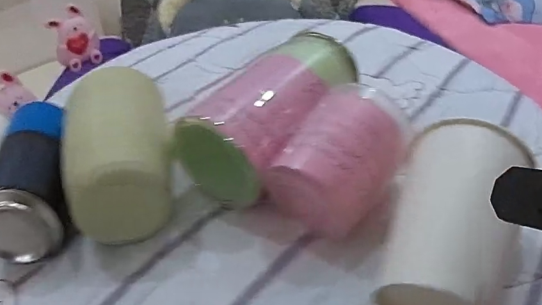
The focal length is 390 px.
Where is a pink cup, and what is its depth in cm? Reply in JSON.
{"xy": [335, 166], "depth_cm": 18.8}
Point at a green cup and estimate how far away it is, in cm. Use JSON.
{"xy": [118, 159], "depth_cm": 18.4}
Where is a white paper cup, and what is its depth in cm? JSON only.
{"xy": [457, 230], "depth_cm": 14.7}
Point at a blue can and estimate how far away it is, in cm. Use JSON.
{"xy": [22, 198], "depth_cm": 17.7}
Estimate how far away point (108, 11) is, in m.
0.87
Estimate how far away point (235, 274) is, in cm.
20.1
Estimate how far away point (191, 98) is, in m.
0.33
